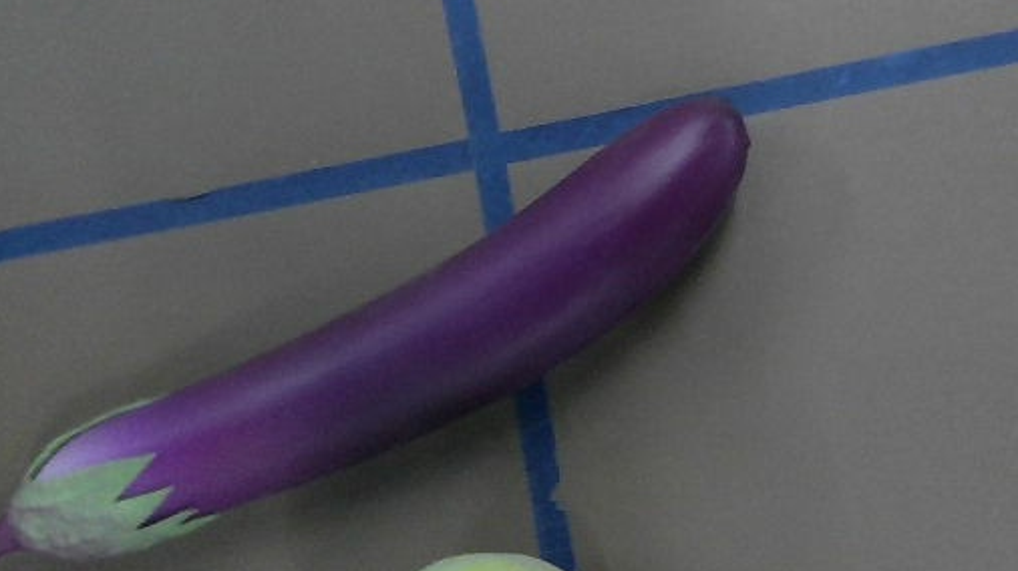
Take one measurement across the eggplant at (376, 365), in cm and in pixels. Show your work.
True span: about 21.8 cm
Opposite edges: (36, 550), (742, 168)
Span in the image = sqrt((742 - 36)^2 + (550 - 168)^2) = 803 px
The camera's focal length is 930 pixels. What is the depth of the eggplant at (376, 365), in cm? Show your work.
Depth = focal length * true span / span in the image = 930 * 21.8 / 803 = 25.2 cm
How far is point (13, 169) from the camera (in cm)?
29.8
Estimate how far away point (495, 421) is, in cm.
27.5
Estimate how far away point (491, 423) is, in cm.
27.5
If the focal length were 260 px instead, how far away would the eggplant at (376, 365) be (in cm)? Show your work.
Depth = focal length * true span / span in the image = 260 * 21.8 / 803 = 7.1 cm
